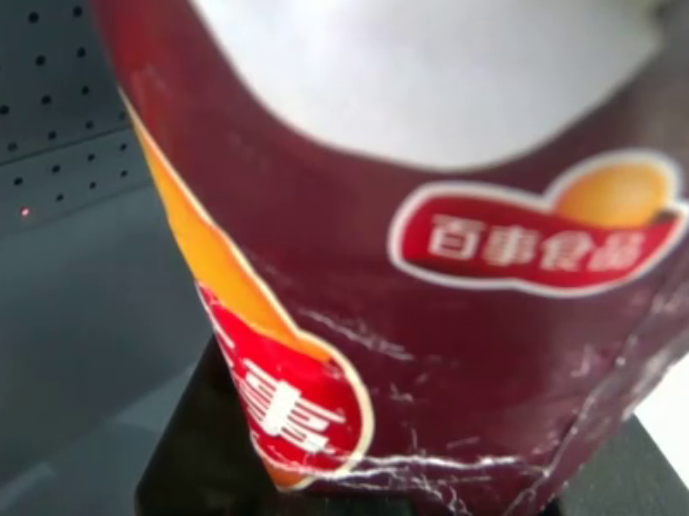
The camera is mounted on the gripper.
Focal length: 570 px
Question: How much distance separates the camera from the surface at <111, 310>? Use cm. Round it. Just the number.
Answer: 33

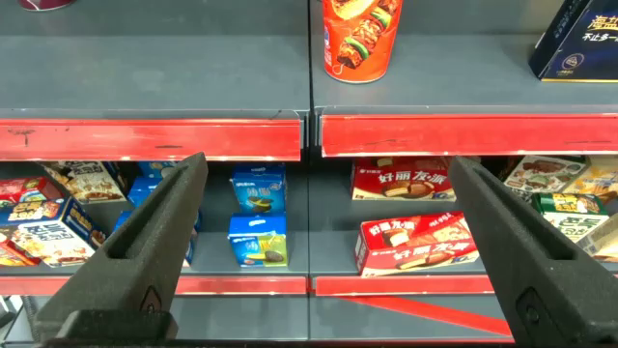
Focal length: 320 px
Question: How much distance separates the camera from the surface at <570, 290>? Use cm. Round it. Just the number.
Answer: 7

